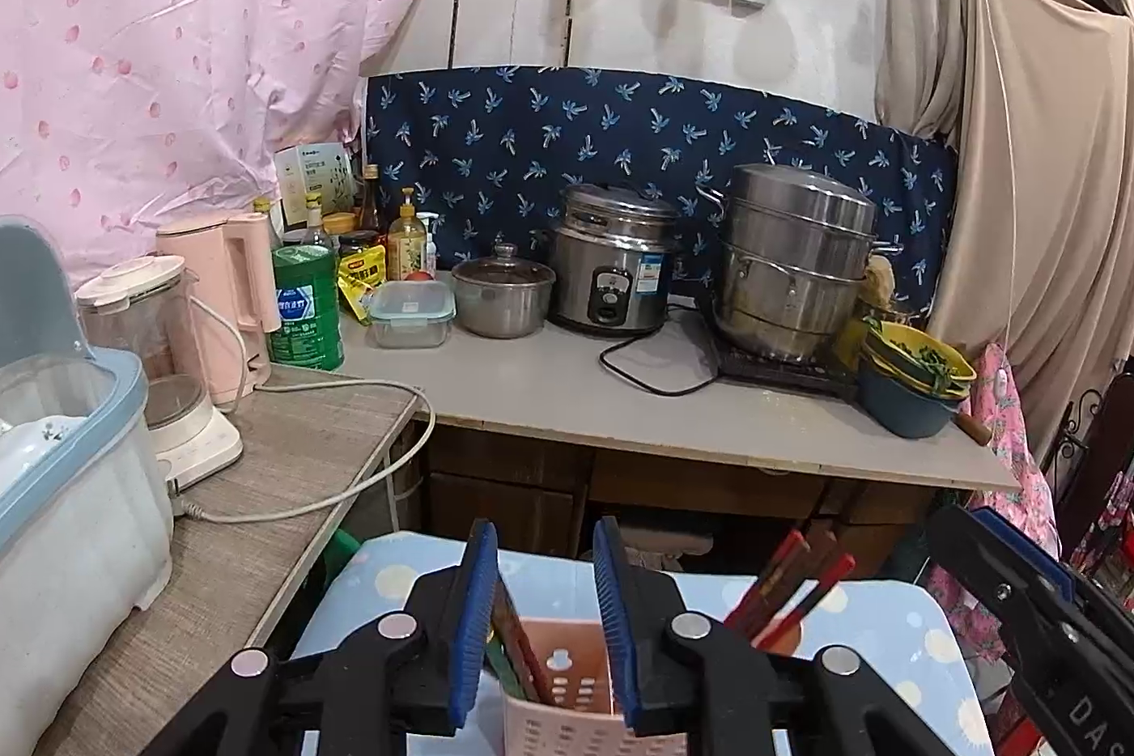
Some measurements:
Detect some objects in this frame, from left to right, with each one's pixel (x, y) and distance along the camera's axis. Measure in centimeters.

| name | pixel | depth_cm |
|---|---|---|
| white blender | [142, 306] | 37.3 |
| pink electric kettle | [228, 252] | 50.8 |
| green canister | [305, 275] | 63.5 |
| glass food container | [406, 314] | 79.4 |
| steel pot with lid | [502, 295] | 84.7 |
| silver rice cooker | [611, 256] | 84.2 |
| red chopstick | [753, 596] | 25.9 |
| steel pot with lid | [788, 216] | 68.4 |
| stainless steel steamer pot | [799, 244] | 69.3 |

